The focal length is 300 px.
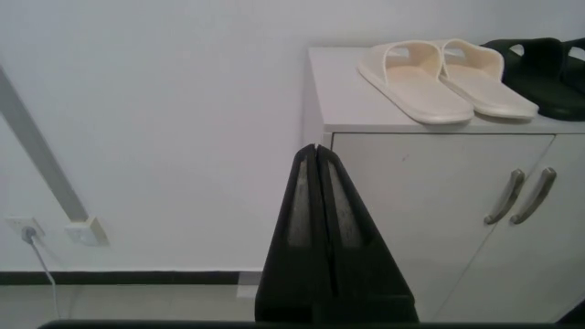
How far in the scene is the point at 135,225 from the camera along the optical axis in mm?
691

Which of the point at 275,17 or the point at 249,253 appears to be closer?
the point at 275,17

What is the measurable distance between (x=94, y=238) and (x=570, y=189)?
0.862 m

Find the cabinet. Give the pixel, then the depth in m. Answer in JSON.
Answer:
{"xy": [439, 228], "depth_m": 0.358}

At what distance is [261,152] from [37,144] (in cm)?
41.3

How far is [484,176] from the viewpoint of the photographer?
0.309 metres

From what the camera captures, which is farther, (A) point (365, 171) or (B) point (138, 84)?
(B) point (138, 84)

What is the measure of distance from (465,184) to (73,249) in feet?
2.835

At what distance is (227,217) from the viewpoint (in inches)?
26.86

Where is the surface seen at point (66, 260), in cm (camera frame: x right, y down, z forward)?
(-58.2, 23.9, 76.0)

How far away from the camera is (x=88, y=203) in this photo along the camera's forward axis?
2.110ft

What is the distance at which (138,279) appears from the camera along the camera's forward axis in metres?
0.807

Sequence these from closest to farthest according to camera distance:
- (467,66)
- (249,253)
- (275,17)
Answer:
1. (467,66)
2. (275,17)
3. (249,253)

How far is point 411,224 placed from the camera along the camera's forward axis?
0.351 metres

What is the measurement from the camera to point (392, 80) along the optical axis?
312 millimetres

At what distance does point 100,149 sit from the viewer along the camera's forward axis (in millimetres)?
561

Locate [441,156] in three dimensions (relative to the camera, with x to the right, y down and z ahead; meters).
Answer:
(0.146, -0.011, 0.289)

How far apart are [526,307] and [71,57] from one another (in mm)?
858
